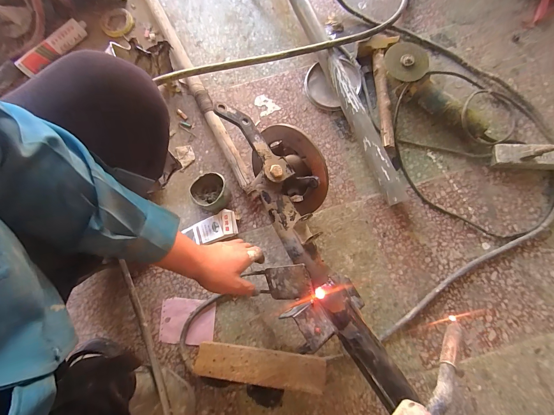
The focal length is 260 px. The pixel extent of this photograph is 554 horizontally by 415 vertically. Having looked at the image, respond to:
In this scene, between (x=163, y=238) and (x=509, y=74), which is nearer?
(x=163, y=238)

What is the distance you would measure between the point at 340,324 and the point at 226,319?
0.929 ft

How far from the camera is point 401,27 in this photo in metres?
0.725

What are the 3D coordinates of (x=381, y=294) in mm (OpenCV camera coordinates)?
(243, 202, 602)

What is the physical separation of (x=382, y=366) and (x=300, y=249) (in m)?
0.232

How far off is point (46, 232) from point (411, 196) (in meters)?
0.686

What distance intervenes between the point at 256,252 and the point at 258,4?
76.8 centimetres

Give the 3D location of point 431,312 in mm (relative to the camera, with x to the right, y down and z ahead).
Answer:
(353, 239, 588)

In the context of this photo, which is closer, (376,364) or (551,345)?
(376,364)

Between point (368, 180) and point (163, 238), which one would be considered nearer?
point (163, 238)

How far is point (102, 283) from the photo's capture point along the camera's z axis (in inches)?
24.72

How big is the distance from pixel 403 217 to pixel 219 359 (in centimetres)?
53.0

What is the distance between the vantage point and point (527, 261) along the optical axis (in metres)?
0.602

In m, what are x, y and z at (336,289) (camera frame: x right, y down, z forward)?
(0.104, 0.143, 0.451)

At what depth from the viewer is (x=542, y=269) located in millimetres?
600

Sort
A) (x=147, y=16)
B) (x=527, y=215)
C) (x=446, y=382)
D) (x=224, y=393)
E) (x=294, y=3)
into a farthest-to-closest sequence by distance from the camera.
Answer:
(x=147, y=16) → (x=294, y=3) → (x=527, y=215) → (x=224, y=393) → (x=446, y=382)

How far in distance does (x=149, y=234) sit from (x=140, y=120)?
148 mm

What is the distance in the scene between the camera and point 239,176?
62.3 centimetres

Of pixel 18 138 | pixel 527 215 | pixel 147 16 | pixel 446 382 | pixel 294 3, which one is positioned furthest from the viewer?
pixel 147 16

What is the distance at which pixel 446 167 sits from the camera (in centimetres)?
65.1

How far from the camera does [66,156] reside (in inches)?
9.73

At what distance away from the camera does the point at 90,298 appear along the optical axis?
0.621m

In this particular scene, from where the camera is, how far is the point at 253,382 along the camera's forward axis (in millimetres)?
523
